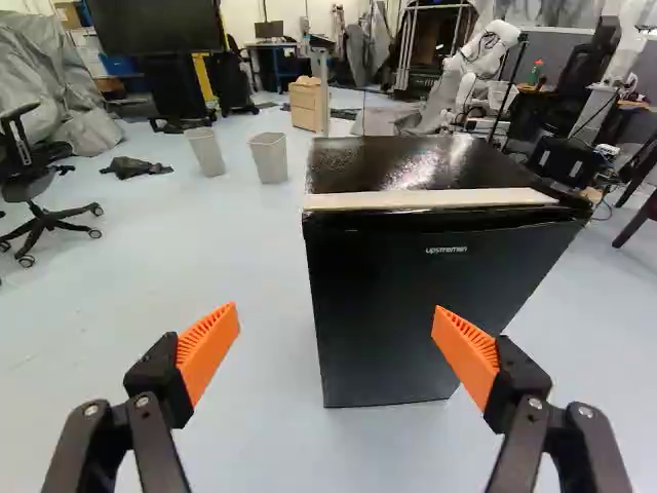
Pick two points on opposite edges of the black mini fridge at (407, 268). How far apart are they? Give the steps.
Physical span ≈ 45.9 cm
Endpoints: (309, 273), (553, 263)
Apparent span = √((553 − 309)² + (273 − 263)²) = 244 px
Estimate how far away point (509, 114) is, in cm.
208.3
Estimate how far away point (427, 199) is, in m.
0.41
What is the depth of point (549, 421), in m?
0.10
